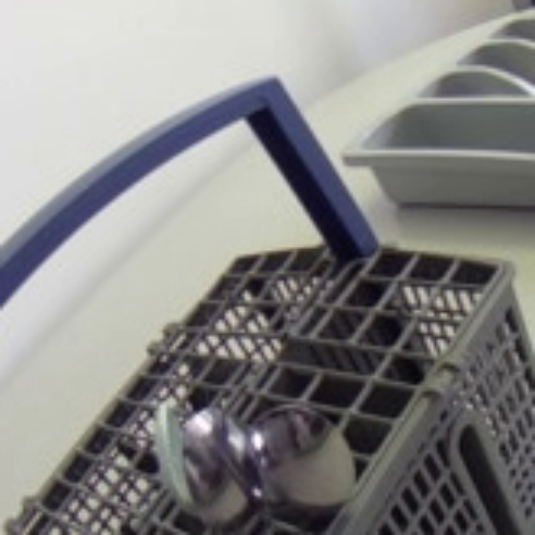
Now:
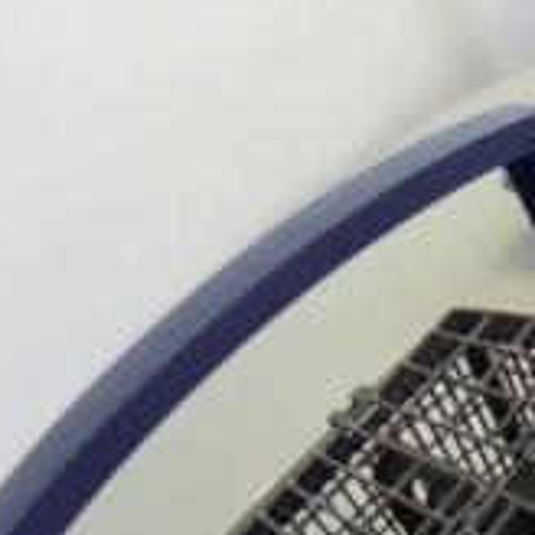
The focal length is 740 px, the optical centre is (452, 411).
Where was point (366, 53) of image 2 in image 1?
[237, 56]
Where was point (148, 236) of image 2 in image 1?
hidden
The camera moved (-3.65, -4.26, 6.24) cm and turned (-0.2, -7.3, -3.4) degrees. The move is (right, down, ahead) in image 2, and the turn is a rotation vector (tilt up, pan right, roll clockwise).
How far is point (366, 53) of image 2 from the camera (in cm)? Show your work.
Same point in image 1: (237, 56)
Lens distortion: too large to triangulate
Depth by eye ≈ 75.3 cm
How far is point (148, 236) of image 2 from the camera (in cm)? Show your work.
Same point in image 1: hidden, so can't triangulate
Depth by eye ≈ 62.0 cm
